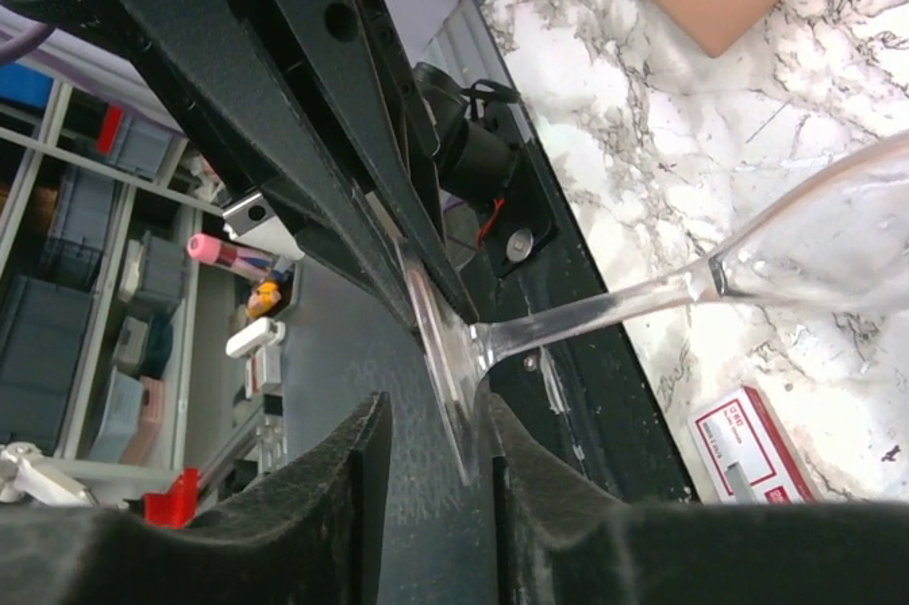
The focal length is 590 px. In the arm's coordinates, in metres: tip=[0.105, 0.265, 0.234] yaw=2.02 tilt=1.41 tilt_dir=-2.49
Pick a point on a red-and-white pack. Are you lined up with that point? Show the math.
Red-and-white pack: pixel (747, 453)
Spot straight below the gripper: (806, 494)
Error right in the picture: about -0.018 m
Error up in the picture: about 0.021 m
Picture right, in the arm's axes = (cos(yaw), sin(yaw)) = (cos(2.02), sin(2.02)) = (-0.434, 0.901)
Picture up, in the arm's axes = (-sin(yaw), cos(yaw)) = (-0.901, -0.434)
Move = error right * picture right + error up * picture up = -0.018 * (-0.434, 0.901) + 0.021 * (-0.901, -0.434) = (-0.011, -0.025) m
Target = tip + move = (0.105, 0.265) + (-0.011, -0.025) = (0.094, 0.240) m
Distance to move = sqrt((-0.011)^2 + (-0.025)^2) = 0.027 m
Lined up (within 0.02 m)? 0.027 >= 0.02, so no
